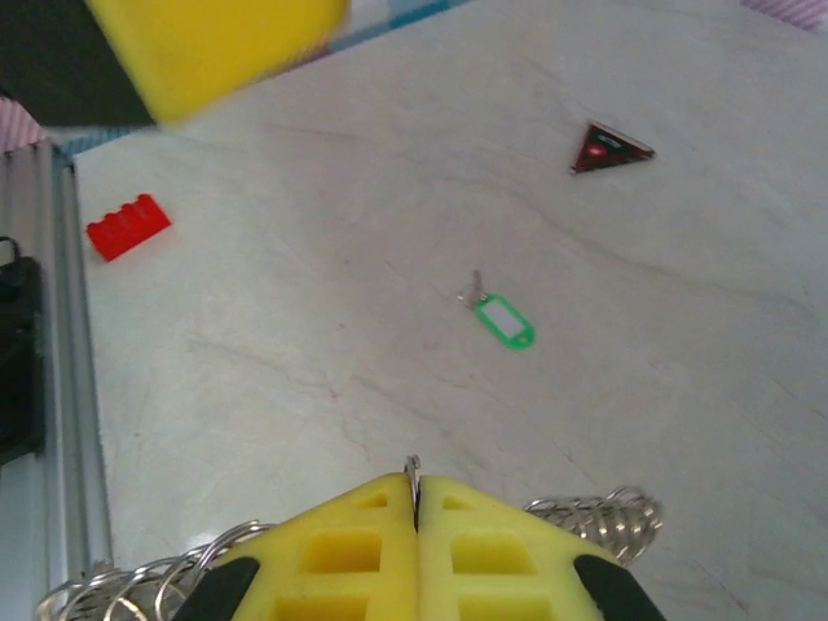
How long is the red brick, as best you can tell (centimeters)? Just the number.
Answer:
6.4
Determine whether the red brick is narrower than 6 cm. True or false?
Answer:
True.
Could you figure out which of the mint-green key and the red brick is farther away?
Answer:
red brick
